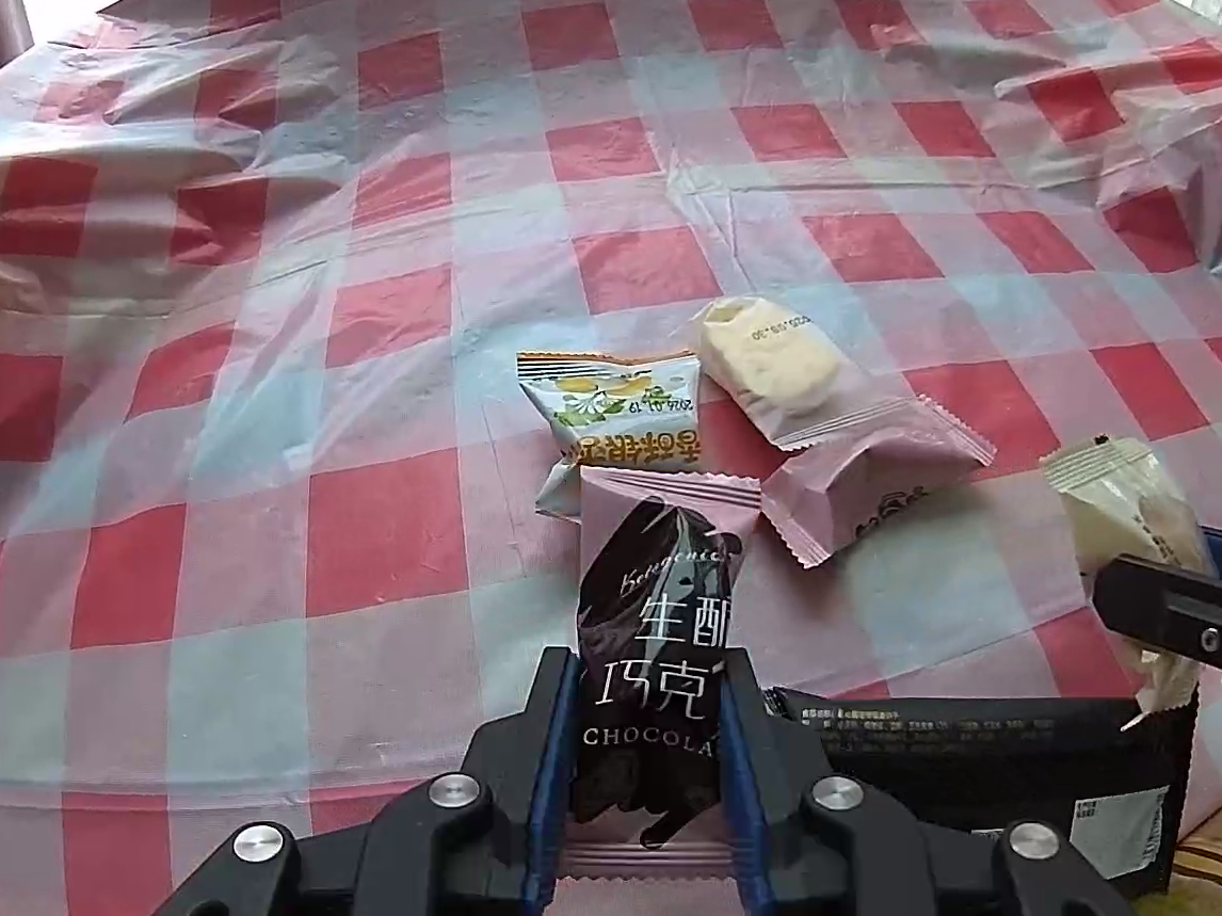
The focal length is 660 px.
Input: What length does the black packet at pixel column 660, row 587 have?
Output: 5.7 centimeters
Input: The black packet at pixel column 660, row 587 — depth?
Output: 11.8 centimeters
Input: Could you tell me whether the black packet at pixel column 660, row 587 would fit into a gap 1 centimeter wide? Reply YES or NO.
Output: NO
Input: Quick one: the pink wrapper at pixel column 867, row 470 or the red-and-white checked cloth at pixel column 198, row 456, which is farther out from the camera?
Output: The red-and-white checked cloth
